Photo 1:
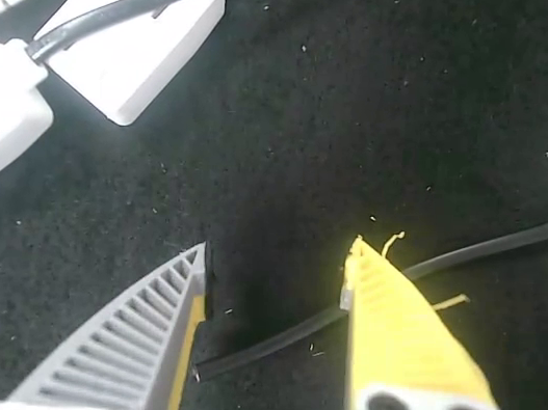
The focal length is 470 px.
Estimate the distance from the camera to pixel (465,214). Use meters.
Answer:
0.153 meters
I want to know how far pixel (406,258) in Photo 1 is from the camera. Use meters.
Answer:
0.151 meters
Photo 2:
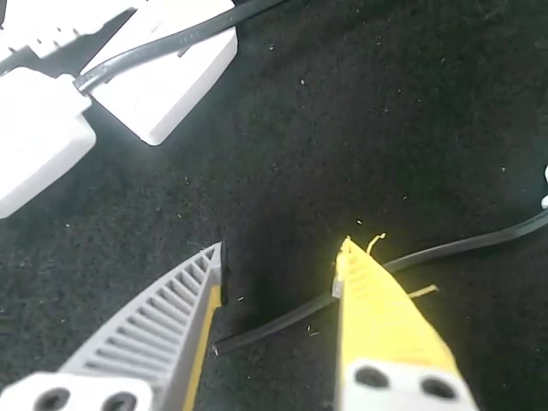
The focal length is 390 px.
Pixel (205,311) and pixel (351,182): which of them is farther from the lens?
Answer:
pixel (351,182)
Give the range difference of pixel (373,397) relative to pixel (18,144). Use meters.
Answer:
-0.054 meters
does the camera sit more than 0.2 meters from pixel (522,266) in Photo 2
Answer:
nope
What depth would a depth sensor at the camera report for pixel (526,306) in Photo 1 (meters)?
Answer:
0.152 meters
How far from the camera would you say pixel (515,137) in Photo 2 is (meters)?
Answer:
0.153 meters
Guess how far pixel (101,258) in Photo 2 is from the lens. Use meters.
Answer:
0.146 meters
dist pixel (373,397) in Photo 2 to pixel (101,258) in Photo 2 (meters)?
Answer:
0.111 meters
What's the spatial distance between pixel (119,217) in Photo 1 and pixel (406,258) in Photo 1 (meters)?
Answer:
0.090 meters
